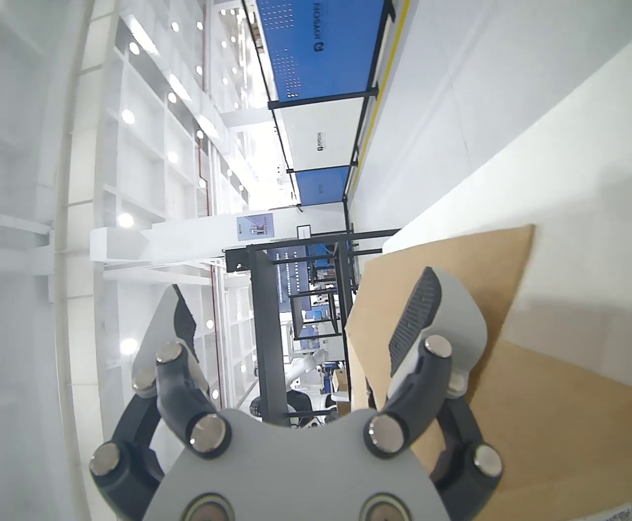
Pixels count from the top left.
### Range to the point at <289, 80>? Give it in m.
About 2.17 metres.

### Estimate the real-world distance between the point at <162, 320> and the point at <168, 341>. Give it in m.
About 0.01 metres.

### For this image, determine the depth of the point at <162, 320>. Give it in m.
About 0.09 metres.

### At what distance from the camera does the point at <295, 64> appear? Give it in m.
About 2.00 metres.

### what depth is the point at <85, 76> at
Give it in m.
About 3.09 metres.

